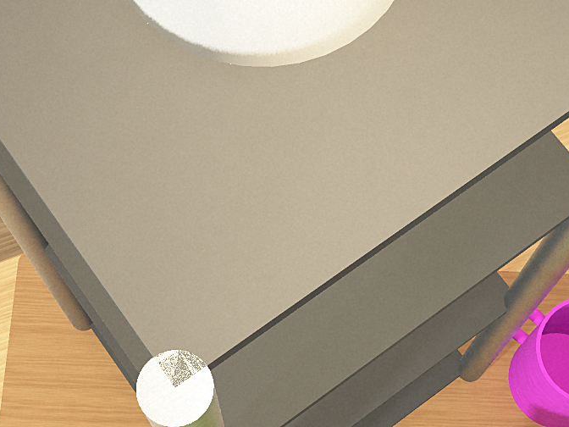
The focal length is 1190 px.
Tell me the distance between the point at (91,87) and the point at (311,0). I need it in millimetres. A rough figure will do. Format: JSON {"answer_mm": 77}
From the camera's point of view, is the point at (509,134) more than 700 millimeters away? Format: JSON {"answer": false}
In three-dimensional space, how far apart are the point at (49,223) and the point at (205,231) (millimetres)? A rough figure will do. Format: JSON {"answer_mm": 236}
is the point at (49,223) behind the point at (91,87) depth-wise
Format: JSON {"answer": true}
